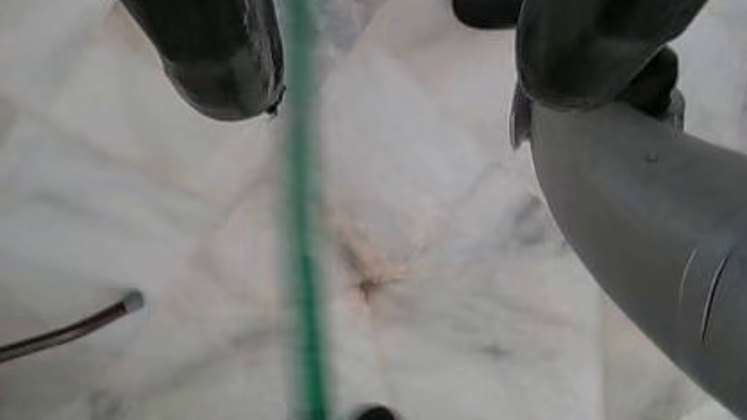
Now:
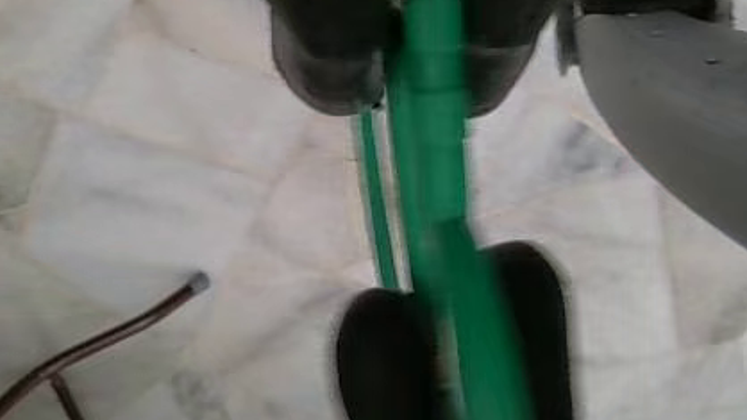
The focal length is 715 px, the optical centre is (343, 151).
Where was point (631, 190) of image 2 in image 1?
[575, 270]
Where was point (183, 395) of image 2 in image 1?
[99, 415]
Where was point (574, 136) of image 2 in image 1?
[526, 209]
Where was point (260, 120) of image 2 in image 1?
[219, 147]
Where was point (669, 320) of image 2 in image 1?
[597, 405]
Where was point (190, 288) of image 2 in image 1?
[123, 306]
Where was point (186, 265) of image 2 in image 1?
[123, 282]
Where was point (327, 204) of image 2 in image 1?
[275, 241]
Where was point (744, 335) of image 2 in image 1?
out of view
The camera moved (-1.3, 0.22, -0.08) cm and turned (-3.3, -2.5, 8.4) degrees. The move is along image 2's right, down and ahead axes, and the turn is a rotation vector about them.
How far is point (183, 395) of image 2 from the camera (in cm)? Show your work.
In image 1: (99, 415)
Lens distortion: small
With the camera's turn undone = (99, 415) rotated by (3.3, 2.5, -8.4) degrees = (174, 396)
Shift in x = 174 - 183 = -9 px, too small to triangulate
Depth by eye ≈ 112.7 cm
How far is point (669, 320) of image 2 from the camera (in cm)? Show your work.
In image 1: (597, 405)
Lens distortion: small
With the camera's turn undone = (597, 405) rotated by (3.3, 2.5, -8.4) degrees = (660, 322)
Shift in x = 660 - 669 = -9 px, too small to triangulate
Depth by eye ≈ 104.3 cm
